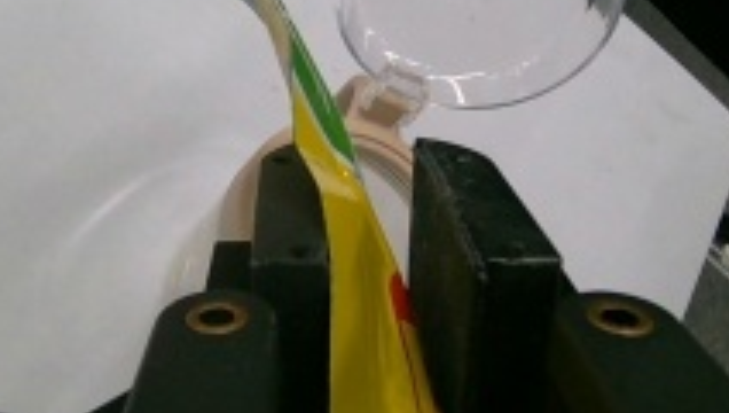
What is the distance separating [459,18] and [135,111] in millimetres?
155

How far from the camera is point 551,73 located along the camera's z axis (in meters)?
0.23

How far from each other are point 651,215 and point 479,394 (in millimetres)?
377

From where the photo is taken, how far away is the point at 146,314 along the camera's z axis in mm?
287

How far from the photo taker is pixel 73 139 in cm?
29.8

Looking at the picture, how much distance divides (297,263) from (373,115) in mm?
176

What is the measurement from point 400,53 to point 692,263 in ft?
0.90

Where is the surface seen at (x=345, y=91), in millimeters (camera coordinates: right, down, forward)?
(-7, -42, 271)

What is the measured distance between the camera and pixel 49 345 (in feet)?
0.88

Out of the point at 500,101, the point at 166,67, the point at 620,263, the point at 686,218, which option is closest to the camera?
the point at 500,101

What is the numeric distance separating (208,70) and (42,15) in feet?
0.25

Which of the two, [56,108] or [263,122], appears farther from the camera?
[263,122]

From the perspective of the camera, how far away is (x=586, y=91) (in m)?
0.44

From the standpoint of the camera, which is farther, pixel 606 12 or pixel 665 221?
pixel 665 221

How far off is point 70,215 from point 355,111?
123mm

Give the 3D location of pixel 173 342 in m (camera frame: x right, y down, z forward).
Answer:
(-0.018, 0.013, 0.070)

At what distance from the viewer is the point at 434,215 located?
9.6 centimetres

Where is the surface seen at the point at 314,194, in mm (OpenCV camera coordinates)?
(-7, -2, 98)

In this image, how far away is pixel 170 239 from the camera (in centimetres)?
30.2

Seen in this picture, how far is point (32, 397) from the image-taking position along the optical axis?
10.19 inches

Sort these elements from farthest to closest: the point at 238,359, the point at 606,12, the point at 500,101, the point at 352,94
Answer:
1. the point at 352,94
2. the point at 500,101
3. the point at 606,12
4. the point at 238,359

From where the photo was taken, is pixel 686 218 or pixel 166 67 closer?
pixel 166 67

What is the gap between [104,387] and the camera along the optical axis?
0.27 metres
